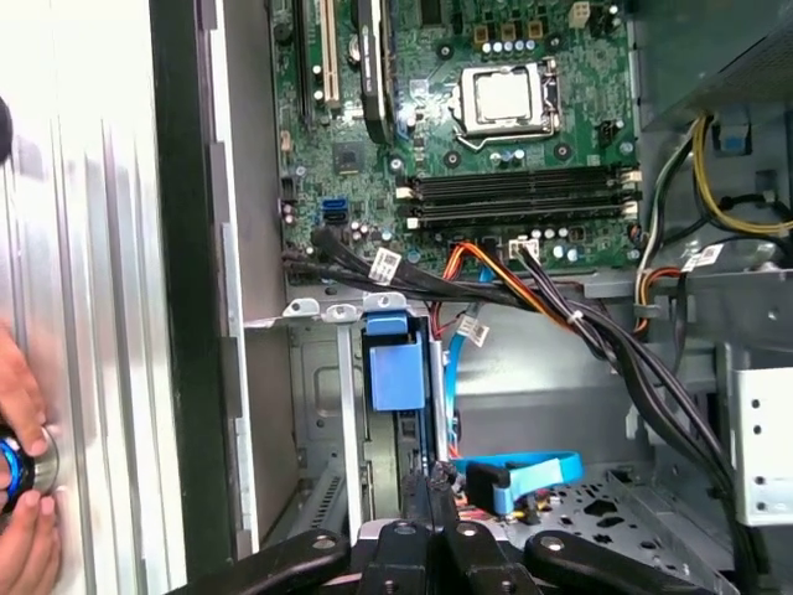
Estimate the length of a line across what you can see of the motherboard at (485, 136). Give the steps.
True span ≈ 24.4 cm
Edges: (279, 136), (635, 136)
Apparent span = 635 - 279 = 356 px
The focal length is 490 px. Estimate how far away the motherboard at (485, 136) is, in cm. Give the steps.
Distance from the camera = focal length * true span / apparent span = 490 * 24.4 / 356 = 33.6 cm
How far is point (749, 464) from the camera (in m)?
0.188
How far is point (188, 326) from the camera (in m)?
0.186
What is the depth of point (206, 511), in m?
0.186
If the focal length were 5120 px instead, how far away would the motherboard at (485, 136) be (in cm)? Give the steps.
Distance from the camera = focal length * true span / apparent span = 5120 * 24.4 / 356 = 350.9 cm
